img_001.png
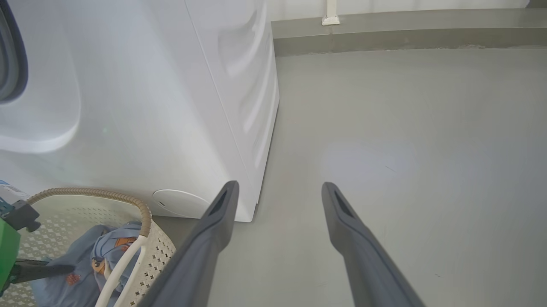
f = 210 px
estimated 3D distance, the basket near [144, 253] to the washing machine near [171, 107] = 0.20 metres
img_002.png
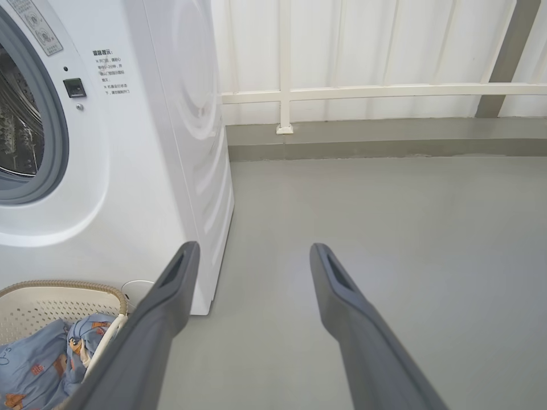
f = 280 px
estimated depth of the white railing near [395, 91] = 1.11 metres
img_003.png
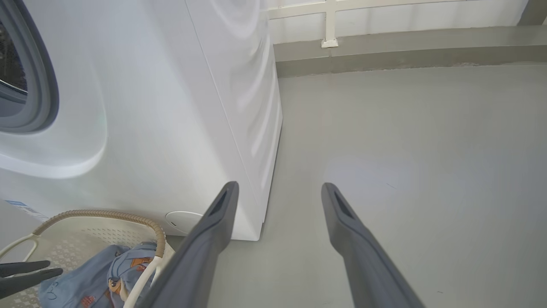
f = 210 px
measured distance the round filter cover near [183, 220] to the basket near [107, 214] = 0.13 metres
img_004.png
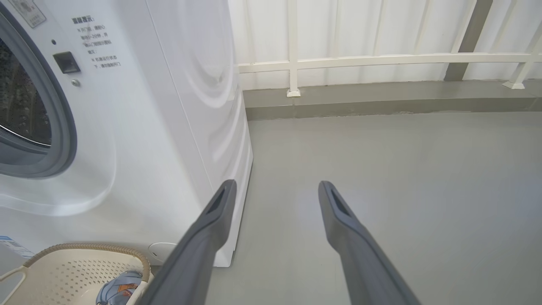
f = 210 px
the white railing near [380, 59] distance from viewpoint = 0.95 metres
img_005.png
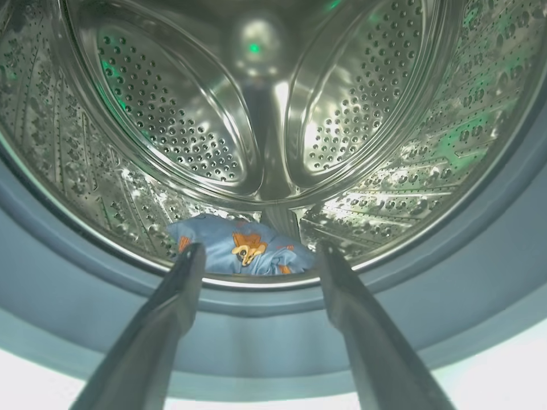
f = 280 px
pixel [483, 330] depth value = 0.13 metres
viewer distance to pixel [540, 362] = 0.14 metres
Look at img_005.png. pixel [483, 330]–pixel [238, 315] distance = 0.14 metres
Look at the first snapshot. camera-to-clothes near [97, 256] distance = 0.28 metres
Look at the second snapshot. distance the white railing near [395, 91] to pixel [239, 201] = 0.73 metres
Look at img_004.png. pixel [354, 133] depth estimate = 0.88 metres
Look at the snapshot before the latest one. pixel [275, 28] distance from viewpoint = 0.94 metres
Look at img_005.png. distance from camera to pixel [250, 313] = 0.19 metres
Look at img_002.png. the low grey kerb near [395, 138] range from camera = 1.10 metres
